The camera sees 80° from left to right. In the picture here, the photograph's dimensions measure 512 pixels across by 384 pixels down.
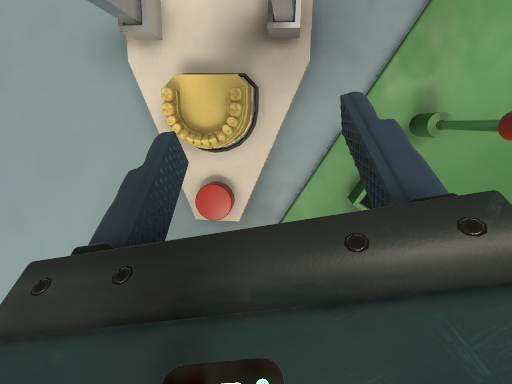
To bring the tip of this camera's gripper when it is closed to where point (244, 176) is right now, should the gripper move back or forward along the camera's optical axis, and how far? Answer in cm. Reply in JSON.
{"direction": "forward", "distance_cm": 11.3}

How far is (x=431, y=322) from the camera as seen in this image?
0.147 feet

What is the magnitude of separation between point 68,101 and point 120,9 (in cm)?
13.1

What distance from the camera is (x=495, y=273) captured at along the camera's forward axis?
4.9 cm

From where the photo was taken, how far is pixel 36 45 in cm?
27.9

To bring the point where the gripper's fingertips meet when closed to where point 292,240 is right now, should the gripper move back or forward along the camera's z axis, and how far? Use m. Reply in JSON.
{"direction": "back", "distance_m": 0.086}

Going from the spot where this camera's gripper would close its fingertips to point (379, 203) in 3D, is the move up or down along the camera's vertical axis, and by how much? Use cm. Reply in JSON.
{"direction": "down", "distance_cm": 3.4}

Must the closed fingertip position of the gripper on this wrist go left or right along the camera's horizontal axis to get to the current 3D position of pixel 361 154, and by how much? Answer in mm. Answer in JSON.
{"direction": "right", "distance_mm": 38}

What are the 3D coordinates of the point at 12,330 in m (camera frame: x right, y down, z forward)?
(-0.050, 0.029, 0.063)

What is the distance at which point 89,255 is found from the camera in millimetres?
75

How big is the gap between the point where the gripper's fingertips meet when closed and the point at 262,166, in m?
0.110

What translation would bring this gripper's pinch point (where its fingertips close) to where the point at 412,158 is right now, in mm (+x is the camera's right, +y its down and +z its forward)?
(47, 20, -57)

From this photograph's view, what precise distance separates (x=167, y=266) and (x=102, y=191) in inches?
10.70

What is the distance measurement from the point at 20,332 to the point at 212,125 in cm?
18.5

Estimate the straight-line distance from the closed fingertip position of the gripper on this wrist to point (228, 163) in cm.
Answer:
11.5

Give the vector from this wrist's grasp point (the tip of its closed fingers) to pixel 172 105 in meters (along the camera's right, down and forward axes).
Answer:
(-0.060, -0.031, 0.065)

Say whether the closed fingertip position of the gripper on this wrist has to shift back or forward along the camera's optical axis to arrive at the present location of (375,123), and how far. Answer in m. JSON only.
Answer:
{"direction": "back", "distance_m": 0.039}

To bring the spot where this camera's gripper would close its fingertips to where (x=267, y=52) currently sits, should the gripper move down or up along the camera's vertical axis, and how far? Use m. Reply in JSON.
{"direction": "up", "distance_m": 0.080}

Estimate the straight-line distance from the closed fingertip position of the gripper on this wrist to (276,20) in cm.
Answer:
10.8

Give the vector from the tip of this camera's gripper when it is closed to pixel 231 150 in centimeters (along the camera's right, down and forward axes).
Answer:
(-2.2, -0.5, 10.9)
